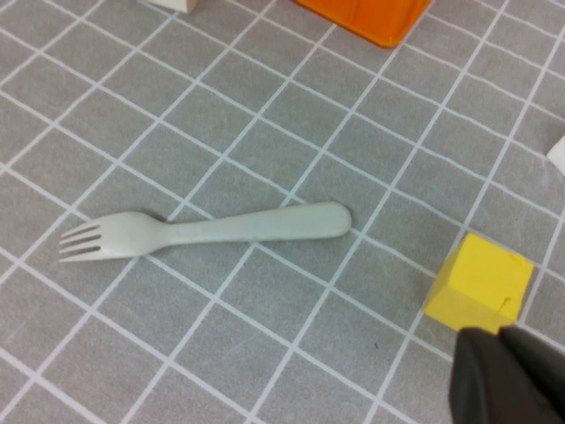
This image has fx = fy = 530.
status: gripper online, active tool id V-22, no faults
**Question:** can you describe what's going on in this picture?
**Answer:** a pale fork and a yellow block are lying on a grey surface with a grid of white lines. part of an orange object shows at the top, with bits of whitish objects at the top left and right edges. something dark, likely part of the gripper, pokes in at the bottom right.

**Question:** How far is pixel (x=128, y=198) from me, looking through this camera? Tell me briefly.
**Answer:** The depth at pixel (x=128, y=198) is 11.8 inches.

**Question:** Estimate the camera's range to the yellow cube located at (x=481, y=283). Use a full sentence.
**Answer:** Measured from the camera, the yellow cube located at (x=481, y=283) is 10.1 inches away.

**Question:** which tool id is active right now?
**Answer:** V-22

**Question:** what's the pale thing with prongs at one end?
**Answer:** a fork

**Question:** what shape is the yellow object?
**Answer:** it's shaped like a cube.

